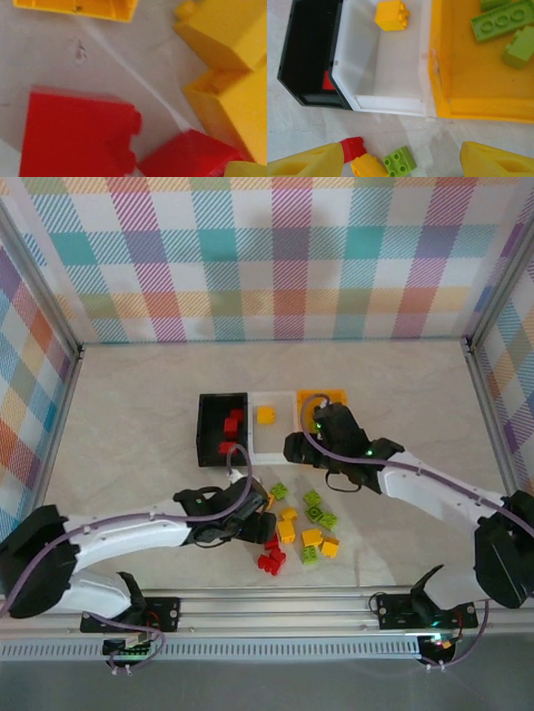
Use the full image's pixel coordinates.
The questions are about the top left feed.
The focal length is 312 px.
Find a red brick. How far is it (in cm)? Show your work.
Pixel: (77, 140)
Opposite edges: (24, 133), (131, 147)
Apparent span = sqrt((131 - 24)^2 + (147 - 133)^2) = 108 px
Real span ≈ 3.9 cm
Distance = focal length * real span / apparent span = 312 * 3.9 / 108 = 11.3 cm
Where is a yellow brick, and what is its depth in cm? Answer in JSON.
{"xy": [253, 108], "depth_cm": 12.3}
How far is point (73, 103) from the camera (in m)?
0.110
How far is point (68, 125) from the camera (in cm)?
10.9
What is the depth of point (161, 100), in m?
0.149
